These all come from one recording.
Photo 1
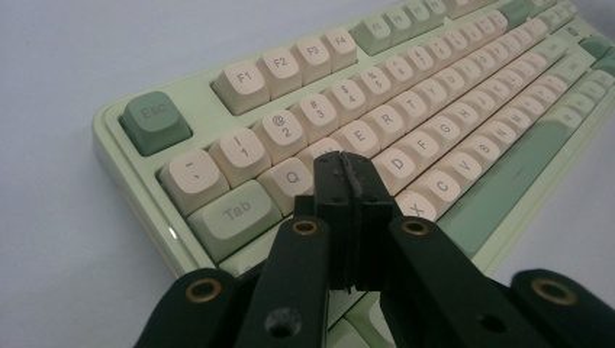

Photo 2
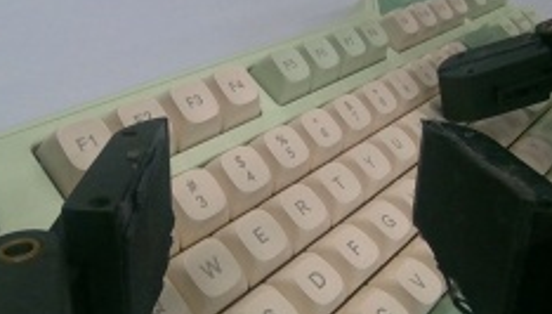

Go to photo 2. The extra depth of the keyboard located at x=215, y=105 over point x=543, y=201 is 8.9 centimeters.
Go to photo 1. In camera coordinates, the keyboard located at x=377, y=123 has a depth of 14.0 centimeters.
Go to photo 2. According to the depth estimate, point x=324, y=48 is 20.4 centimeters from the camera.
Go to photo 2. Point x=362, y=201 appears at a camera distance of 17.2 centimeters.
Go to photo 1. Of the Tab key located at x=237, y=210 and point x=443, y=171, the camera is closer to the Tab key located at x=237, y=210.
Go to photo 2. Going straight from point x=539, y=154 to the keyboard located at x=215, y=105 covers 15.0 centimeters.
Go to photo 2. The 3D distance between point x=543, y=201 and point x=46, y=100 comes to 17.0 centimeters.
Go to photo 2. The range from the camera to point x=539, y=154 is 22.9 centimeters.
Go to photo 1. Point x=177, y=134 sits 11.4 centimeters from the camera.
